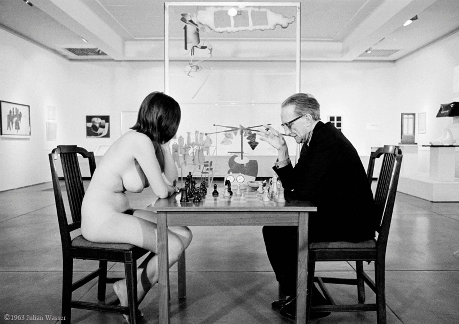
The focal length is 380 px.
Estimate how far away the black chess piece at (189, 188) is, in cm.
201.8
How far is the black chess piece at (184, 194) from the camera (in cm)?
190.6
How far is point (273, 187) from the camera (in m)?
2.037
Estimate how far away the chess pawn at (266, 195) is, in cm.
190.7
